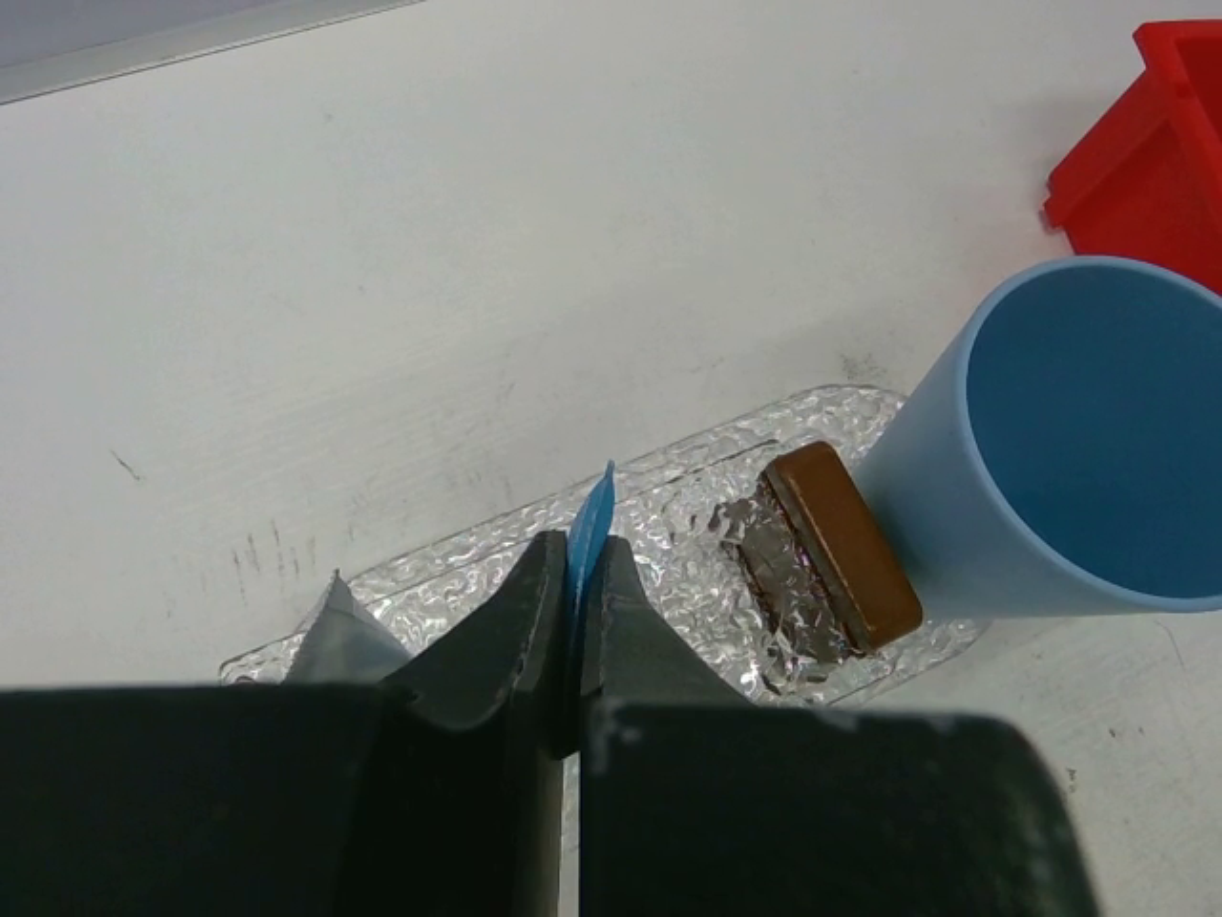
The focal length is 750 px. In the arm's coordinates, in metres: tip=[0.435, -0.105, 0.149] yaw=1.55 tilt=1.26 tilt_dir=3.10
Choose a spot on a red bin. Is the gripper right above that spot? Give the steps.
Red bin: at (1135, 191)
Going straight down, the gripper lands at: (570, 646)
Gap right in the picture ≈ 0.223 m
Gap up in the picture ≈ 0.179 m
Picture right, in the arm's axes = (cos(yaw), sin(yaw)) = (cos(1.55), sin(1.55)) = (0.021, 1.000)
Picture up, in the arm's axes = (-sin(yaw), cos(yaw)) = (-1.000, 0.021)
Move = gap right · picture right + gap up · picture up = 0.223 · (0.021, 1.000) + 0.179 · (-1.000, 0.021) = (-0.174, 0.227) m
Target = tip + move = (0.435, -0.105) + (-0.174, 0.227) = (0.261, 0.122) m
Distance to move = √((-0.174)² + 0.227²) = 0.286 m
Lined up (within 0.02 m)? 0.286 ≥ 0.02, so no
